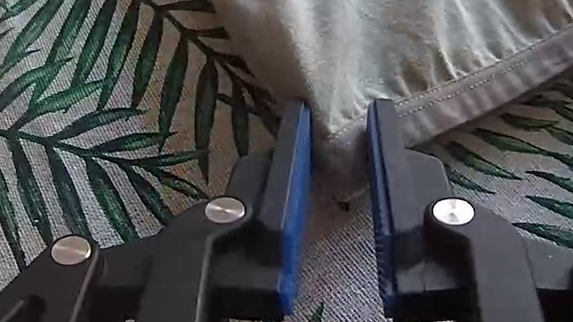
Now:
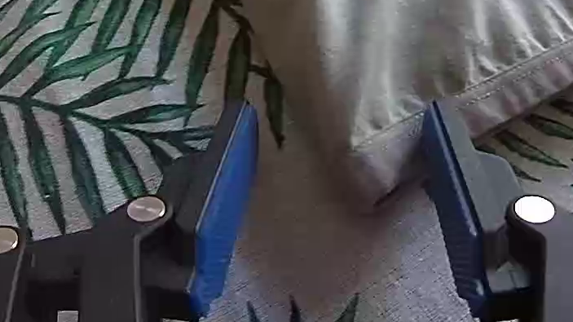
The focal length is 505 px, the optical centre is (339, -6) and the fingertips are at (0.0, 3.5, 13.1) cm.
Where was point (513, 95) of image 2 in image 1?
[470, 99]
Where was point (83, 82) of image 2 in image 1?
[65, 115]
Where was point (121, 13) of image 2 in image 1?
[97, 48]
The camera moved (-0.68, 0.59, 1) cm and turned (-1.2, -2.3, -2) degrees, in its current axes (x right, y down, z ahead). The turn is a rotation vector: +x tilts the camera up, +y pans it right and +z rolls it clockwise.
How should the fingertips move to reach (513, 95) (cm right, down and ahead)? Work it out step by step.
Match in image 1: (470, 99)
Lens distortion: too large to triangulate
Estimated depth ≈ 13.3 cm
Right of the camera ≈ 4.8 cm
Down from the camera ≈ 2.8 cm
From the fingertips = (right, down, depth) - fingertips = (4.8, 2.8, 13.3) - (0.0, 3.5, 13.1) = (4.8, -0.7, 0.2) cm
Between the fingers? maybe
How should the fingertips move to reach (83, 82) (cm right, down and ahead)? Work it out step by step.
Match in image 1: (65, 115)
Lens distortion: too large to triangulate
Estimated depth ≈ 12.6 cm
Right of the camera ≈ -7.1 cm
Down from the camera ≈ 2.4 cm
From the fingertips = (right, down, depth) - fingertips = (-7.1, 2.4, 12.6) - (0.0, 3.5, 13.1) = (-7.1, -1.1, -0.5) cm
Between the fingers? no
